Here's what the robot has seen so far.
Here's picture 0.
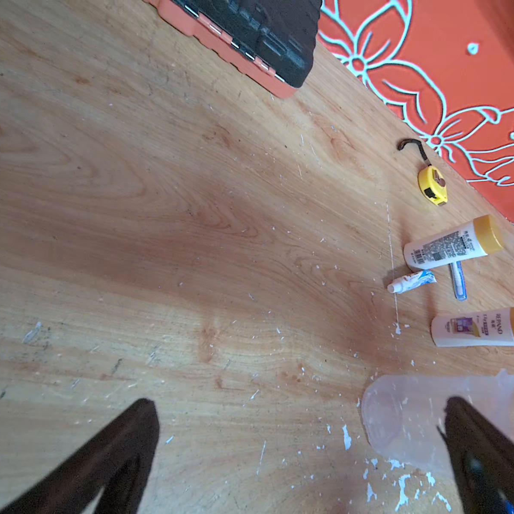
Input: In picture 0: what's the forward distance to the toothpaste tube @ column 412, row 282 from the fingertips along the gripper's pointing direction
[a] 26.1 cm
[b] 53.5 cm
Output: [a]
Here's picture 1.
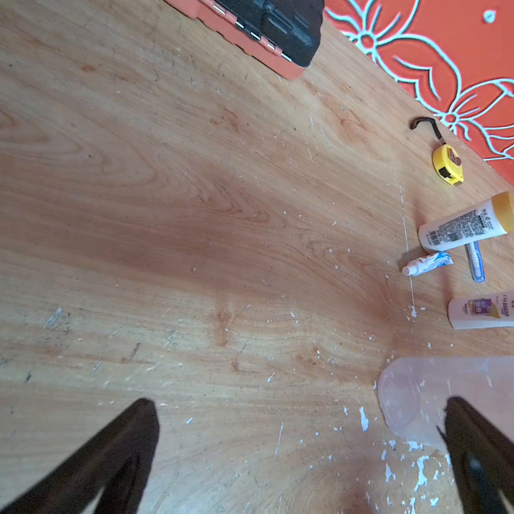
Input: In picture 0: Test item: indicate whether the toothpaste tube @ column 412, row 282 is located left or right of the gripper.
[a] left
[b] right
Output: [b]
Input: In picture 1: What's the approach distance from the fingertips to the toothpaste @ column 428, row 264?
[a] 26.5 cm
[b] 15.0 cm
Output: [a]
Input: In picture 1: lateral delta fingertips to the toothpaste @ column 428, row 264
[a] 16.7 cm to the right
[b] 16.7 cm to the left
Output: [a]
